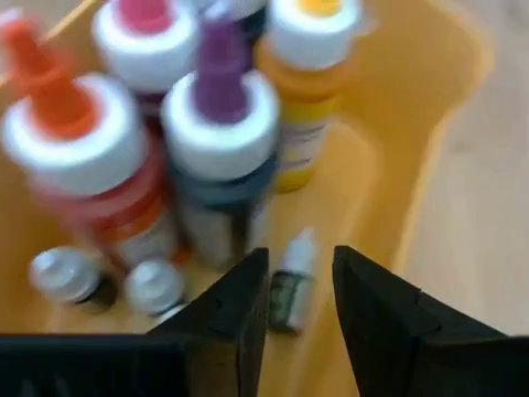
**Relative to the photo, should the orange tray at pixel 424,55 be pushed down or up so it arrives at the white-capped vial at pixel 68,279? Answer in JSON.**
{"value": "down"}

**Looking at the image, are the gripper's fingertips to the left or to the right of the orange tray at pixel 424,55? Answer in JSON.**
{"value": "left"}

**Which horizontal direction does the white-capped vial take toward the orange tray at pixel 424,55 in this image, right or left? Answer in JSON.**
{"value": "right"}

